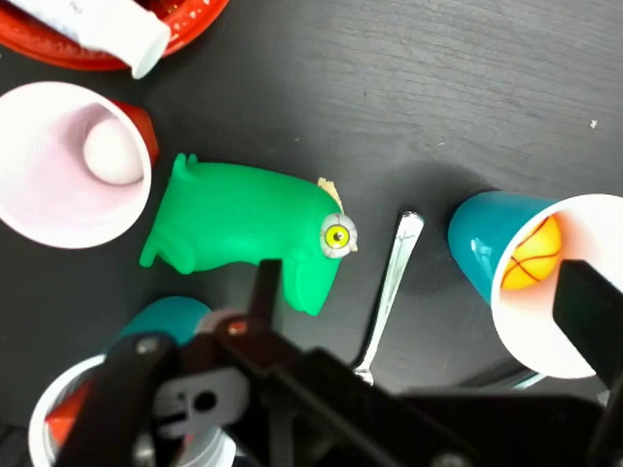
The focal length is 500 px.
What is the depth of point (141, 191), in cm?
26.8
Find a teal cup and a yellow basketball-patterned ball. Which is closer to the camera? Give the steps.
Teal cup: at (490, 240), depth: about 28.0 cm
Yellow basketball-patterned ball: at (531, 254), depth: about 31.2 cm
Compare the depths: 28.0 < 31.2
Closer: teal cup
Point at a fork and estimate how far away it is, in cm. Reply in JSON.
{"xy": [391, 274], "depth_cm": 36.6}
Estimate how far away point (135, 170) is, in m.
0.307
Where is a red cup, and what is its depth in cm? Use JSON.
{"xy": [51, 199], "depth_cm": 26.2}
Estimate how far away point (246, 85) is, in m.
0.331
